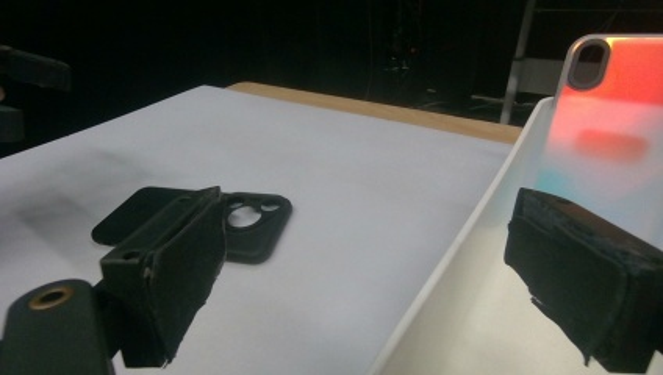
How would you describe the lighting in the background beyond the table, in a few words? Very dark and dim
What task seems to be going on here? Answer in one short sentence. The robot seems to be sorting or moving phone cases between the table and a white bin.
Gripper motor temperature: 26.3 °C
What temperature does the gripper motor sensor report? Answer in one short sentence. The gripper motor temperature is 26.3 °C.
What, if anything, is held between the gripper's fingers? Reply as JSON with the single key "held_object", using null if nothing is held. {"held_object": null}
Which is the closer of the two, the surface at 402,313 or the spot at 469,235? The spot at 469,235.
